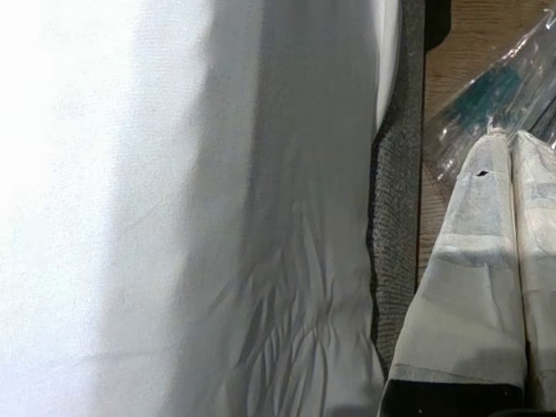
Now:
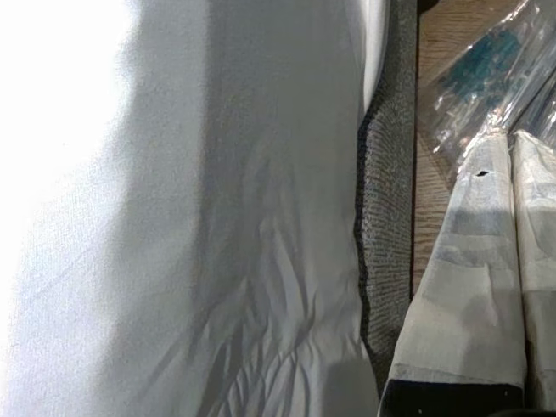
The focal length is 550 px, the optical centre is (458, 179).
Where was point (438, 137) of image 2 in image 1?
[442, 165]
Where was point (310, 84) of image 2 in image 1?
[336, 91]
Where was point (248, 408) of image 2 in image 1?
[278, 365]
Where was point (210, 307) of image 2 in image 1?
[255, 262]
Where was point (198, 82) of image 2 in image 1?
[252, 74]
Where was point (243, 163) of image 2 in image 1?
[283, 147]
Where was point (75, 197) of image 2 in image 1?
[159, 153]
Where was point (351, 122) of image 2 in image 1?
[366, 136]
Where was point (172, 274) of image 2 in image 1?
[228, 226]
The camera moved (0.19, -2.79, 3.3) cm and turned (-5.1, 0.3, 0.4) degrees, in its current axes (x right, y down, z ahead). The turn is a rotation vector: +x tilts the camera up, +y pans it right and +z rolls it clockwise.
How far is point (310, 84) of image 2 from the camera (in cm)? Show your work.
In image 1: (336, 91)
Lens distortion: small
Corrected for the turn = (336, 91) rotated by (5.1, -0.3, -0.4) degrees = (330, 41)
Disparity in y = 41 - 84 = -43 px
Pixels from centre = 41 - 179 = -138 px
Depth = (focal length * move down - pixels from centre * move ahead) / disparity = (550 * (-2.79) - (-138) * 3.3) / (-43) = (-1534.5 - (-455.4)) / (-43) = -1079.1 / (-43) = 25.1 cm
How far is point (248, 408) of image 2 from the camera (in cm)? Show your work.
In image 1: (278, 365)
Lens distortion: small
Corrected for the turn = (278, 365) rotated by (5.1, -0.3, -0.4) degrees = (281, 313)
Disparity in y = 313 - 408 = -95 px
Pixels from centre = 313 - 179 = 134 px
Depth = (focal length * move down - pixels from centre * move ahead) / disparity = (550 * (-2.79) - 134 * 3.3) / (-95) = (-1534.5 - 442.2) / (-95) = -1976.7 / (-95) = 20.8 cm
